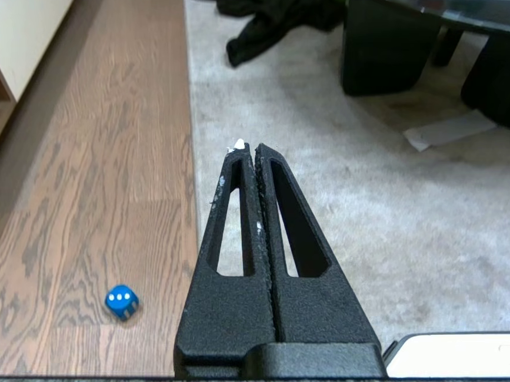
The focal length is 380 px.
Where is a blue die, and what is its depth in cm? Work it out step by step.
Position in the image: (122, 301)
Endpoints: (111, 290), (134, 313)
Span in the image = sqrt((134 - 111)^2 + (313 - 290)^2) = 33 px
Actual span ≈ 6.2 cm
Distance from the camera = focal length * actual span / span in the image = 380 * 6.2 / 33 = 71.4 cm
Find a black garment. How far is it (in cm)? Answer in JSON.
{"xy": [286, 6], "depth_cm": 144.1}
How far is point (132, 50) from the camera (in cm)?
139.5
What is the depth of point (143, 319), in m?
0.740
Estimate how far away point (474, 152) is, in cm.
101.2
